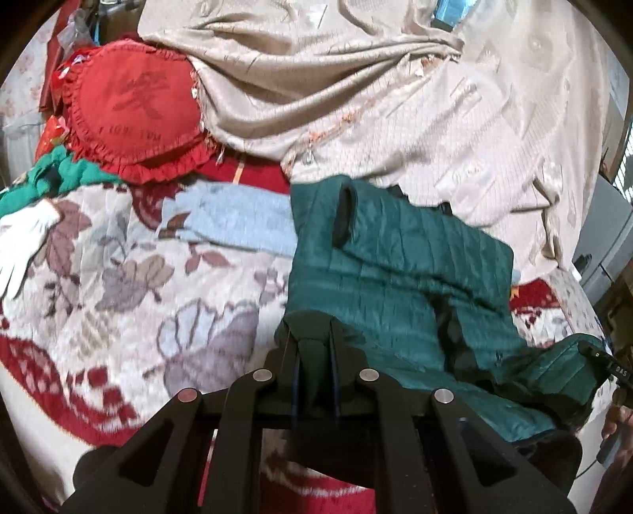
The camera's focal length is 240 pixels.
> Which is farther out, the spot at (200, 87) or the floral red-and-white blanket at (119, 293)? (Use 'can't see it' if it's out of view.)
The spot at (200, 87).
> Does the beige bedspread at (356, 79) or the spot at (252, 262) sit farther from the camera? (Use 'can't see it' if it's out of view.)
The beige bedspread at (356, 79).
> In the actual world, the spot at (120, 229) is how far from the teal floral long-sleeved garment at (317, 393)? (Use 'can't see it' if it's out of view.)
can't see it
> Estimate how far from the lens the spot at (256, 305) is.
28.1 cm.
> what is distance of the dark green quilted puffer jacket at (400, 273) to the camera
(Use 'can't see it' if it's out of view.)
34.1 cm.
> How far away does the light blue garment sit from the point where this was shot? (Use 'can't see it' if it's out of view.)
37.0 cm.
